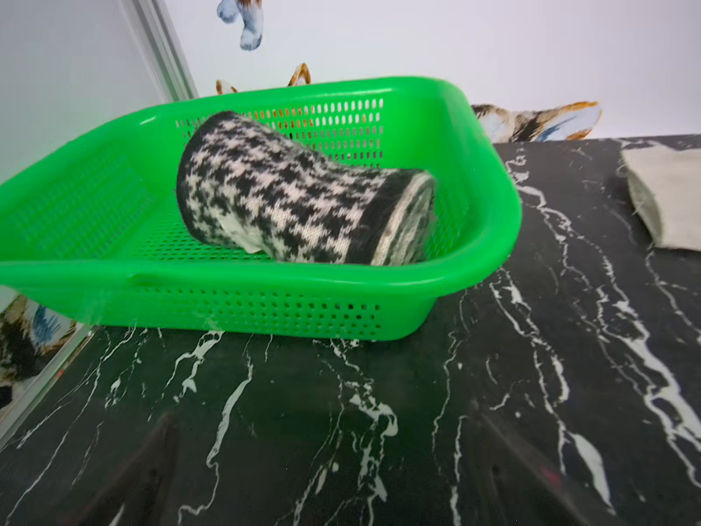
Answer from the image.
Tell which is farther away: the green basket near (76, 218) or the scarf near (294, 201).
The green basket, I'd say.
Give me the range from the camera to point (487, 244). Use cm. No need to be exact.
Maybe 12 cm.
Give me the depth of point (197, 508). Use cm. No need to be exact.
Depth: 15 cm.
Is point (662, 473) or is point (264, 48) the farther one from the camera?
Point (264, 48) is the farther one.
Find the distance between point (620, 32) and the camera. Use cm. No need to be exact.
32 cm.
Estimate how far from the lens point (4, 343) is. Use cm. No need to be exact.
Roughly 23 cm from the viewpoint.
